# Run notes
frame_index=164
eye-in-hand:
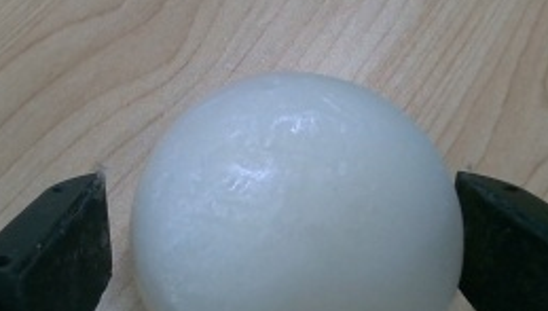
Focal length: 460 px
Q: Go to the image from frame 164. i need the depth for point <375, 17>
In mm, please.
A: about 140 millimetres
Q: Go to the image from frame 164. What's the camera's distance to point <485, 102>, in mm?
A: about 134 millimetres
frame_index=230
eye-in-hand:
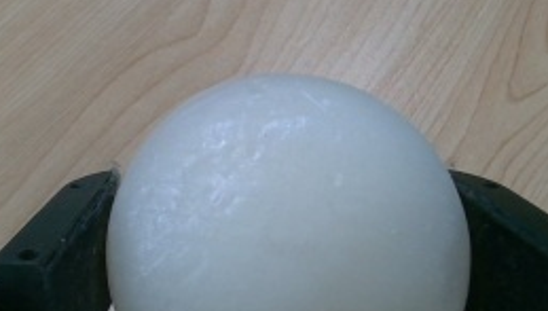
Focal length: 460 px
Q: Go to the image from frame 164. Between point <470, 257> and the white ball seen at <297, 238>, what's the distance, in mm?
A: about 42 millimetres
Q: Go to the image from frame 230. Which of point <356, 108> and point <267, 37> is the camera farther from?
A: point <267, 37>
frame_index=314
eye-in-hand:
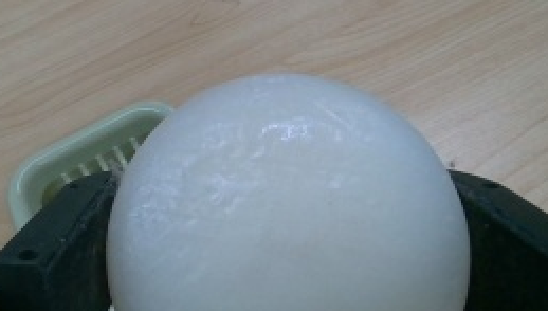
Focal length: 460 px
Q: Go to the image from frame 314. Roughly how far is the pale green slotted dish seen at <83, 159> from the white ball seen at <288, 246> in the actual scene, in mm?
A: about 157 millimetres
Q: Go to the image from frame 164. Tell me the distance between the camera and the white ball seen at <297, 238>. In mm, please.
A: about 69 millimetres
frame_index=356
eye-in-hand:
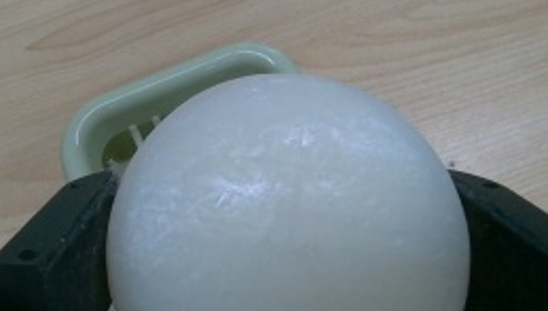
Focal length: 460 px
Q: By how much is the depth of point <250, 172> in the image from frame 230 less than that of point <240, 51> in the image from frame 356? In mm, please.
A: 86 millimetres
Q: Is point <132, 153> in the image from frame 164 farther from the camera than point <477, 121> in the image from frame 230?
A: no
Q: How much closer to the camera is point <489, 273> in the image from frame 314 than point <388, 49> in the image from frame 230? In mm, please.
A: 106 millimetres
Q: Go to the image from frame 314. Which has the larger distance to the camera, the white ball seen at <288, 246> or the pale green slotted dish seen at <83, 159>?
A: the pale green slotted dish
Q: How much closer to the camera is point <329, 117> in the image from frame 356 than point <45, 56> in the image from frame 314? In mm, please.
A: 171 millimetres
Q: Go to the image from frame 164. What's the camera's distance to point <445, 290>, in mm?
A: about 79 millimetres
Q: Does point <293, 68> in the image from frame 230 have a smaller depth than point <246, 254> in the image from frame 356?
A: no
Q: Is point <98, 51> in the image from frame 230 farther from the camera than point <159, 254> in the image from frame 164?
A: yes
